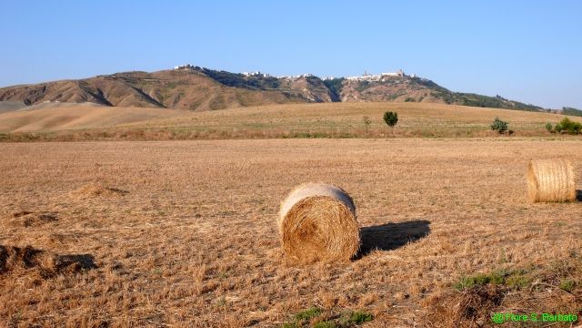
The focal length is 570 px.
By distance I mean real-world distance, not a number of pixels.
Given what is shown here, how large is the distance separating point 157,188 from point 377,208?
833cm

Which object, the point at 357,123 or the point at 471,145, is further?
the point at 357,123

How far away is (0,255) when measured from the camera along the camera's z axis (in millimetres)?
9133

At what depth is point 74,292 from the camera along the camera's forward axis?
319 inches

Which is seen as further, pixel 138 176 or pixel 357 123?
pixel 357 123

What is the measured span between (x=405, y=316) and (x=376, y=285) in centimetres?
134

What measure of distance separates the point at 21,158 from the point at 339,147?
20.7 meters

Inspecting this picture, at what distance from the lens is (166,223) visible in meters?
13.3

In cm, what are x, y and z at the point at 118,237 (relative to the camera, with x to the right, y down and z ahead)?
(-359, 152, 1187)

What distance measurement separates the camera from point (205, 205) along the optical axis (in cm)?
1592

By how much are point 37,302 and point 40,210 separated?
812 cm

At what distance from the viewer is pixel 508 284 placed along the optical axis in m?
8.03

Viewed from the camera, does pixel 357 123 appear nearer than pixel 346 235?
No

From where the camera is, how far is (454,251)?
33.6 ft

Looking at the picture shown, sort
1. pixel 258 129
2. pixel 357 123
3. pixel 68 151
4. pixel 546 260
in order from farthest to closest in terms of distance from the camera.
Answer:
1. pixel 357 123
2. pixel 258 129
3. pixel 68 151
4. pixel 546 260

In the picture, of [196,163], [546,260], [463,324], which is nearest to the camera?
[463,324]

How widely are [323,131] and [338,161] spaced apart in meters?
30.3

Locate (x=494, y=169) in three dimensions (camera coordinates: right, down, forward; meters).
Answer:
(8.95, 0.26, 25.09)

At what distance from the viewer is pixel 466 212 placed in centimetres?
1435

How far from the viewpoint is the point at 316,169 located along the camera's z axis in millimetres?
26297

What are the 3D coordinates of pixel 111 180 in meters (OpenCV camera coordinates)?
(-6.96, 0.65, 22.08)

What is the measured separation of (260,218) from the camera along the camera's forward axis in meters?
14.0

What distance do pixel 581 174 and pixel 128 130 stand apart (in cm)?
4504
